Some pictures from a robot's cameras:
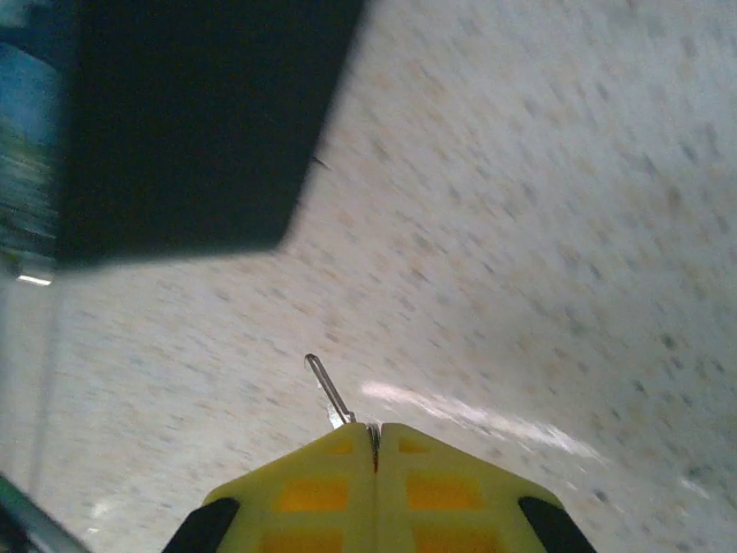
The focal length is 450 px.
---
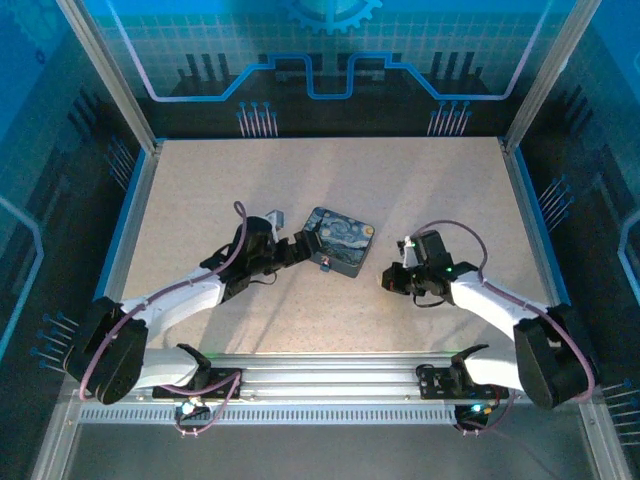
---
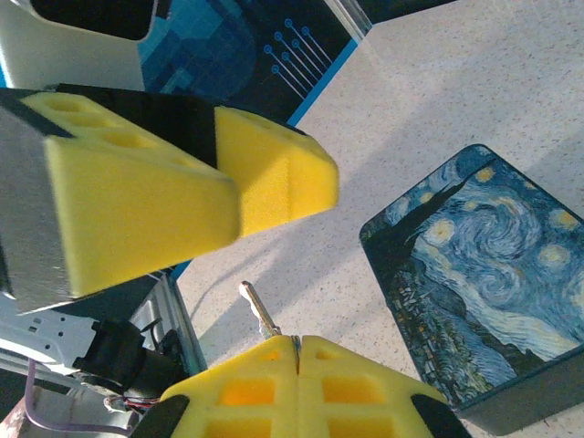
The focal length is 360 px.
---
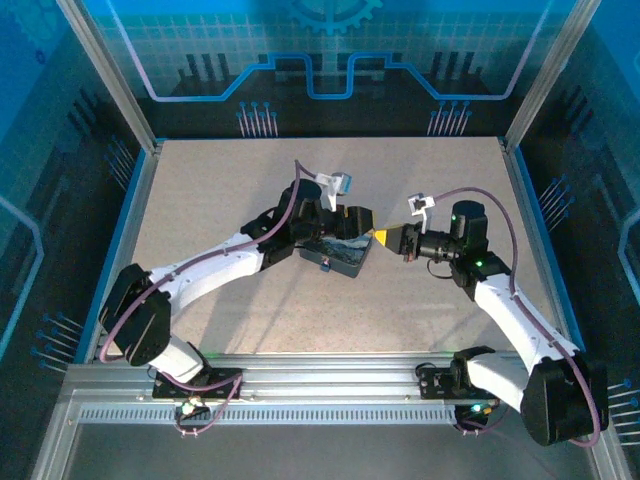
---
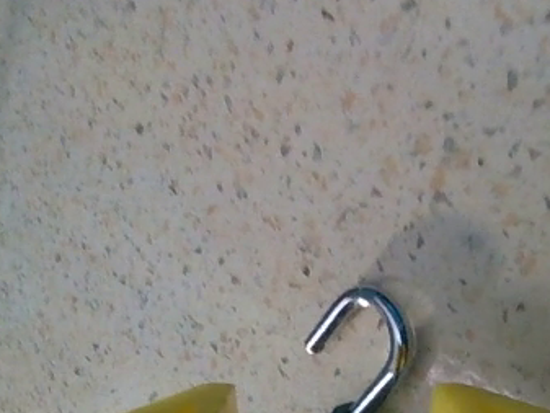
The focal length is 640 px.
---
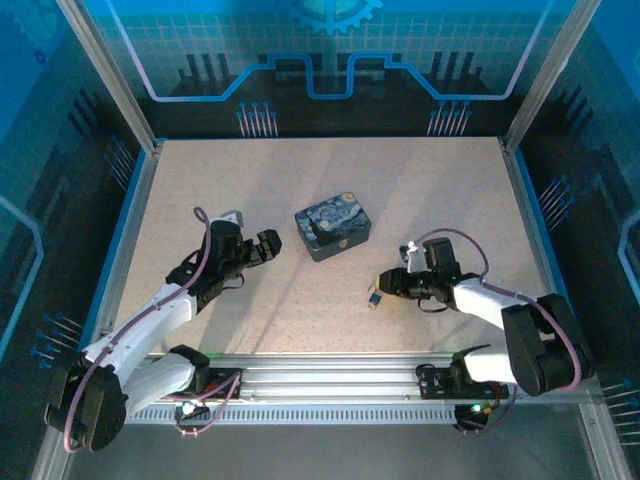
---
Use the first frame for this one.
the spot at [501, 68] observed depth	10.7 centimeters.
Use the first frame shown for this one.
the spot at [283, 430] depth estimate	16.5 centimeters.
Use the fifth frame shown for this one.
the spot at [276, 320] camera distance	14.7 centimeters.
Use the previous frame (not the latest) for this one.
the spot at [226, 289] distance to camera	16.1 centimeters.
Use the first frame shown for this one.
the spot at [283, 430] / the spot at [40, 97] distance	12.5 centimeters.
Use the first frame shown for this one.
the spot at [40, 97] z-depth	8.0 centimeters.
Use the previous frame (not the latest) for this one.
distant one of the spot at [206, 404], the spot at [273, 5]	The spot at [273, 5].
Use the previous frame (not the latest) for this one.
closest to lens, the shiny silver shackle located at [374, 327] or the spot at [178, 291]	The shiny silver shackle located at [374, 327].
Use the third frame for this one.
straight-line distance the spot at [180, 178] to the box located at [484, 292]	21.1 centimeters.
